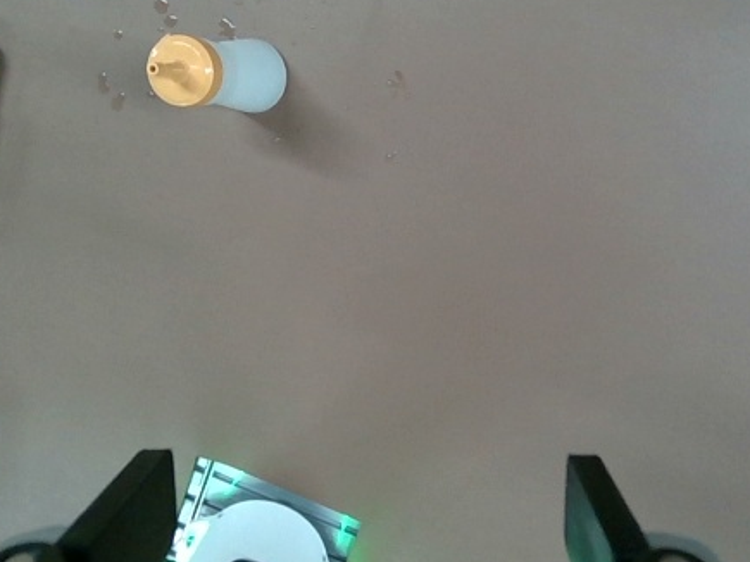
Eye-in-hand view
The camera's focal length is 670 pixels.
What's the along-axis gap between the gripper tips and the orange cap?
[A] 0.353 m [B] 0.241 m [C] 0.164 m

A

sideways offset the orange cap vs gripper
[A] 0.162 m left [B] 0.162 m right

A

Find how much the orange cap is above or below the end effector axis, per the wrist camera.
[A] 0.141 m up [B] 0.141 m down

A

